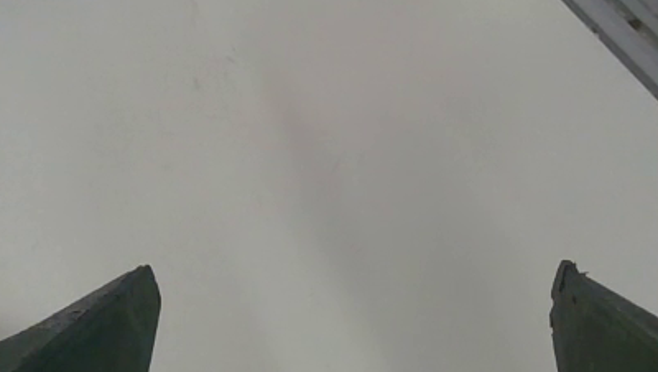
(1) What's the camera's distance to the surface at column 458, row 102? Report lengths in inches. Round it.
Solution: 18
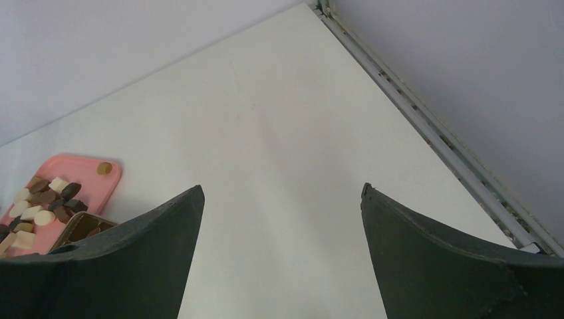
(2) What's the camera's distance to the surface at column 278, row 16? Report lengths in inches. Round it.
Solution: 27
